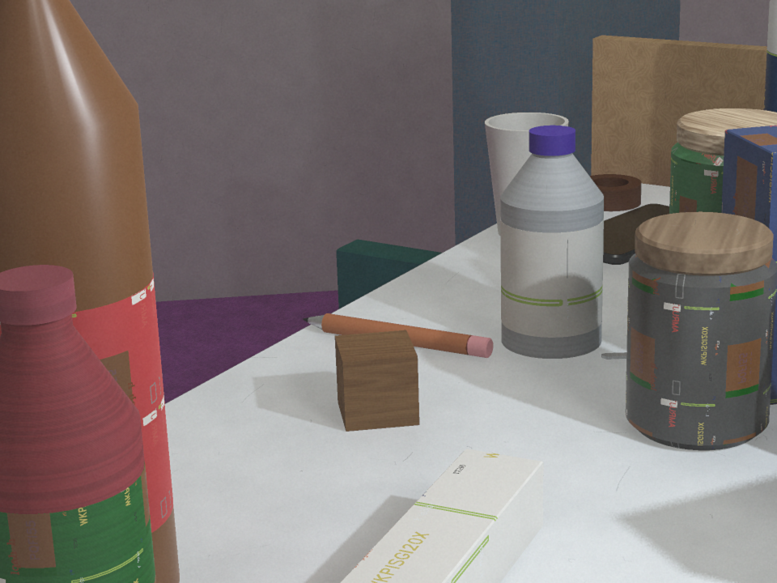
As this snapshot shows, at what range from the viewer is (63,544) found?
55.0 centimetres

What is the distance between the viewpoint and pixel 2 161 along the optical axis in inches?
24.04

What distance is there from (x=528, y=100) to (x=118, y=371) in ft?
6.10

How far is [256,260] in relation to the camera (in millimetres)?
3711

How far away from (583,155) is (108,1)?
1424 millimetres

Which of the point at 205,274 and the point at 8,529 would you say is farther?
the point at 205,274

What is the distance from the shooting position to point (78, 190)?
0.62 m

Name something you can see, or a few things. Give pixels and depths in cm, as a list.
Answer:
- block (377, 380): 87.7 cm

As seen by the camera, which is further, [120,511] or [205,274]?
[205,274]

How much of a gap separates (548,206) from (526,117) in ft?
1.02

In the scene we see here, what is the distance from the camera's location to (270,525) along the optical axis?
77.8 cm

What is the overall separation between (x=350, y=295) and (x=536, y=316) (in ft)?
5.94

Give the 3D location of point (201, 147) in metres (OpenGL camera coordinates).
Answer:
(-0.450, 0.345, -3.606)

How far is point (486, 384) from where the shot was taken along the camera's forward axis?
3.101 ft

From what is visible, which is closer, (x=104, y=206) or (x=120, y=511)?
(x=120, y=511)

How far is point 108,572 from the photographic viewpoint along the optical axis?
22.14 inches

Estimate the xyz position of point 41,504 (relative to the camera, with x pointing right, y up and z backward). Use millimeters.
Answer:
(-126, -77, -544)

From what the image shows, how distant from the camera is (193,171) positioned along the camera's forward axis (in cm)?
362.3
